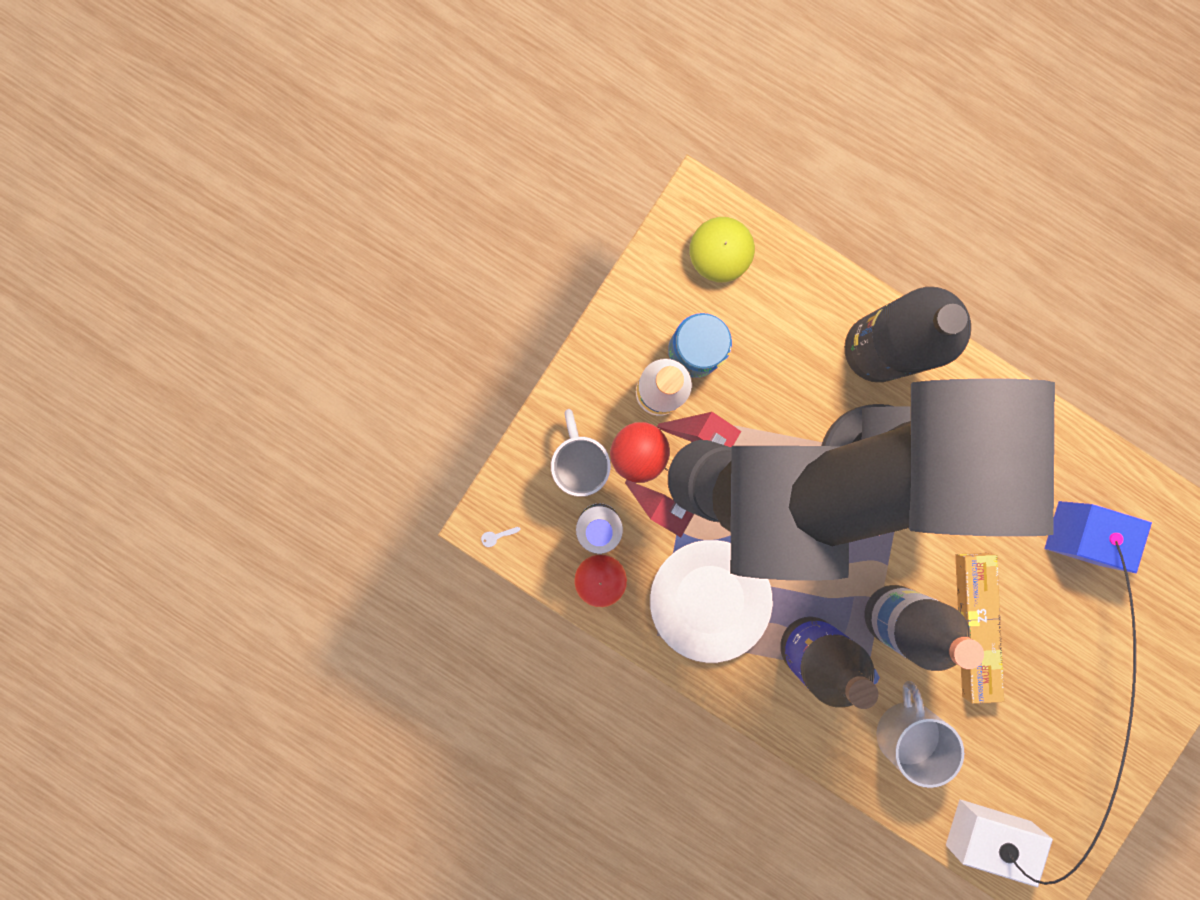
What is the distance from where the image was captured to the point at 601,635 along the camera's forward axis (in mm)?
1484

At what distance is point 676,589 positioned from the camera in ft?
4.85

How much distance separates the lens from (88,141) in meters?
2.12

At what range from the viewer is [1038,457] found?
2.764 ft

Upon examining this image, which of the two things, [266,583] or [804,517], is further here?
[266,583]

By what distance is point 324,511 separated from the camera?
2.12 meters

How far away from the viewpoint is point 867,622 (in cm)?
147.1

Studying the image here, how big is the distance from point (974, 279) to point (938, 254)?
7.9 centimetres

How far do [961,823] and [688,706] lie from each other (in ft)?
2.37

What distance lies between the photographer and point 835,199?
83.52 inches

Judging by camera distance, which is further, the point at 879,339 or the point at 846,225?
the point at 846,225

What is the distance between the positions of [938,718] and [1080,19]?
4.588ft

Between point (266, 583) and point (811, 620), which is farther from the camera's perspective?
point (266, 583)

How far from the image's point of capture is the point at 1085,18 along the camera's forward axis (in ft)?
6.97

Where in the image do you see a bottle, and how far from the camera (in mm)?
(829, 663), 1267 mm

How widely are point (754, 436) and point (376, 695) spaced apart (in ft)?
3.23

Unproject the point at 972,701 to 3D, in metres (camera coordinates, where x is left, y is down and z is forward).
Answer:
(-0.459, 0.310, 1.442)

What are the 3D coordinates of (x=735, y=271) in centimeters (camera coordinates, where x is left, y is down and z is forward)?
(-16.5, -21.8, 142.9)
